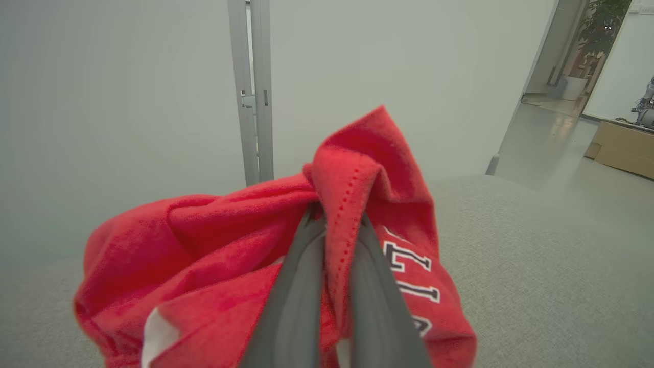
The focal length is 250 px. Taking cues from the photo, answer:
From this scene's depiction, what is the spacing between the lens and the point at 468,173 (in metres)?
1.05

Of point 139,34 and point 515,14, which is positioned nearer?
point 139,34

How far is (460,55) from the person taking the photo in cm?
75.0

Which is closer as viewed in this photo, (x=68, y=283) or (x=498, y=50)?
(x=68, y=283)

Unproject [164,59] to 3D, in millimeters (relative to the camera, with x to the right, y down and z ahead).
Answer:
(-297, -214, 446)

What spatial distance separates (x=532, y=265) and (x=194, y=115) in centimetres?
62.4

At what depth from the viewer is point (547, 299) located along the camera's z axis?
274mm

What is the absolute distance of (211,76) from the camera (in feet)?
1.62

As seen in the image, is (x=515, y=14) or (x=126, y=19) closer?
(x=126, y=19)

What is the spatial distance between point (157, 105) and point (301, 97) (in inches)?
11.74

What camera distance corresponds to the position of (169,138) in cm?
50.8

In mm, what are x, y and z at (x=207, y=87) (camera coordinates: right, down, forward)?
(-240, -179, 498)

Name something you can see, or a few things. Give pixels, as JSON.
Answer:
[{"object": "red garment", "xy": [204, 240]}]

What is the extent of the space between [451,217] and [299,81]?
0.43 m

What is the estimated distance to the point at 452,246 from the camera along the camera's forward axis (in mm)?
341

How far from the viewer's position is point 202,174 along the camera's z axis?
0.57 m

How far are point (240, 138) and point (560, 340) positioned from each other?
603mm

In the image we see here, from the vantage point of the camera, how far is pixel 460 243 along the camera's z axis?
34.9 cm
